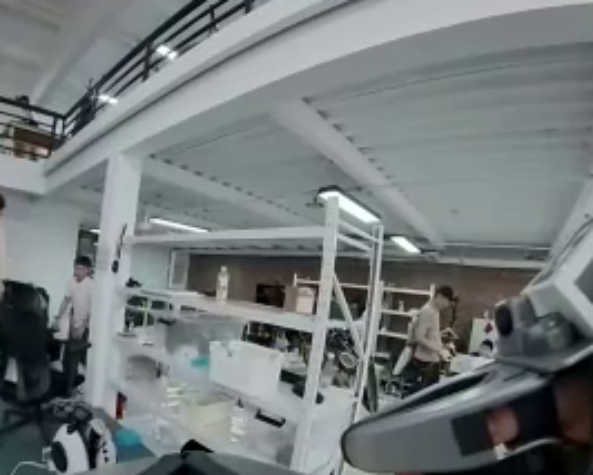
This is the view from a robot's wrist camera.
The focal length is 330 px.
**Question:** Estimate the camera's range to pixel [444, 132]. [feet]
**Answer:** 9.1

**Question:** Depth estimate for pixel [90, 226], please. [feet]
**Answer:** 17.7

**Question:** Camera-to-pixel [333, 103] range, in feet?
**Answer:** 8.2

**Question:** Range to pixel [201, 168], in feet?
**Answer:** 12.9

**Question:** Estimate the real-world distance between pixel [21, 369] and pixel [201, 168]. [feet]
**Answer:** 9.8

**Question:** In this picture, how far from the camera is pixel [261, 170], in feet?
**Answer:** 12.9

